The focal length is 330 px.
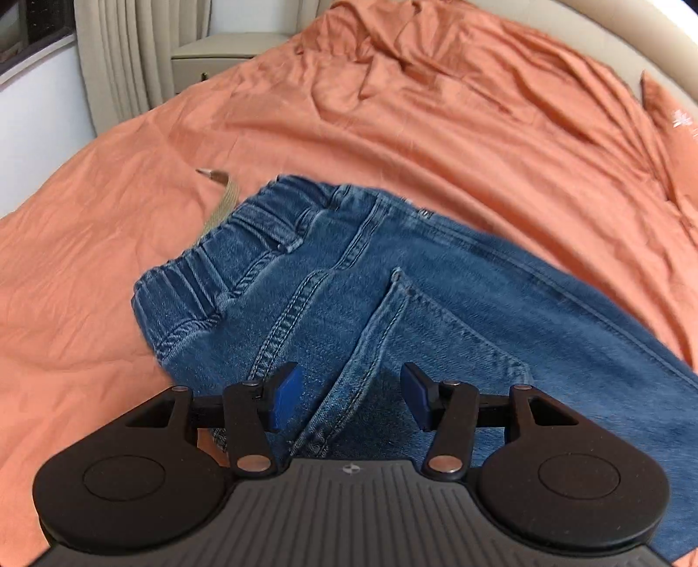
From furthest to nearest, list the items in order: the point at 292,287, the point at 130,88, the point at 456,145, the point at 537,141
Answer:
the point at 130,88, the point at 537,141, the point at 456,145, the point at 292,287

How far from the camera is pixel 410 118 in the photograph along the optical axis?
0.403 m

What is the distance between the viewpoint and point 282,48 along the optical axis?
2.211 feet

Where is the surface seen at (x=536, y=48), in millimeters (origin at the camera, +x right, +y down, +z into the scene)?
(428, -565, 502)

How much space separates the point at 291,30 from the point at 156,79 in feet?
1.854

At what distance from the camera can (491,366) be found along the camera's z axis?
0.185 metres

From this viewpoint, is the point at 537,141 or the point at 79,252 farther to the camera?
the point at 537,141

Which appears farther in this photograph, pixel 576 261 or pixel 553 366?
pixel 576 261

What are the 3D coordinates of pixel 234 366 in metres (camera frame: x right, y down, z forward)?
(-0.065, 0.041, 0.169)

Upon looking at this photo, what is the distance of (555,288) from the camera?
0.232 meters

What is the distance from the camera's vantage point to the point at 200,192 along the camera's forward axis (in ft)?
0.864

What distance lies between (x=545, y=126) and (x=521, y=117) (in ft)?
0.217

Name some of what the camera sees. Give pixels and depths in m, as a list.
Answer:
- jeans (436, 296): 0.209 m
- orange bedcover (109, 218): 0.238 m

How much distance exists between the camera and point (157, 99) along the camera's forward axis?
0.838 m

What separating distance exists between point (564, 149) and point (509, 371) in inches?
20.67

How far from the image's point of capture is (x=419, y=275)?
218 mm

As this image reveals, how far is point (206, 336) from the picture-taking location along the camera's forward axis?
179mm

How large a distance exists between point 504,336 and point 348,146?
9.59 inches
